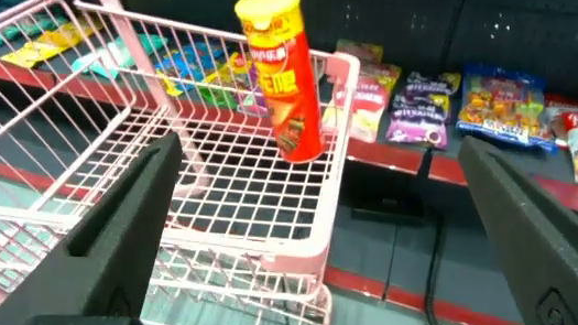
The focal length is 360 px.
Relative to the camera, the point at <271, 96> sits at a depth of 16.5 inches.
The point at <552, 151> lies at roughly 24.0 inches from the camera.
Relative to the camera, the point at <367, 263> sits at a depth of 36.2 inches.
By my estimate, the point at <429, 15> is 29.8 inches from the camera.
Relative to the camera, the point at <345, 52> sits at a depth of 34.0 inches.
Looking through the camera, the point at <476, 235> is about 37.8 inches away.
The distance from the camera to the point at <427, 317> is 33.5 inches.
From the point at <271, 96> to the point at <429, 15> it is 20.6 inches.
